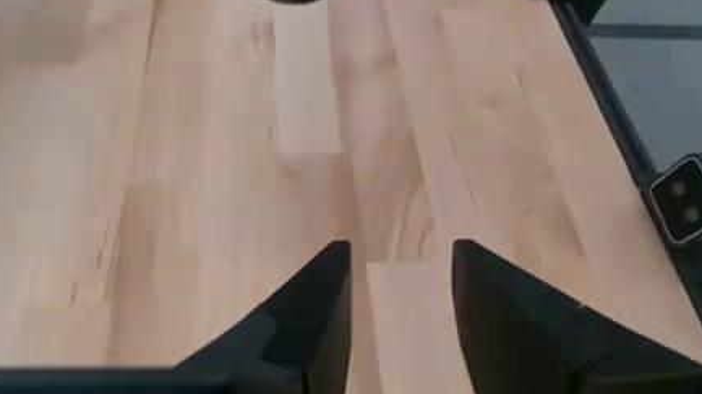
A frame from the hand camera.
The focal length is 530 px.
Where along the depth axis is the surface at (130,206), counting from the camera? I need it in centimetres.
~31.3 centimetres

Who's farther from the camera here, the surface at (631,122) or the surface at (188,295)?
the surface at (631,122)

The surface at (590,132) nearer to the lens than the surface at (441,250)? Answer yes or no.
no

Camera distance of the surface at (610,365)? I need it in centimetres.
~5.9 centimetres

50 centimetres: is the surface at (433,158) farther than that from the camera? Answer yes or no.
no

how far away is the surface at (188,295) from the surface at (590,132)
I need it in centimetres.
~29.7 centimetres

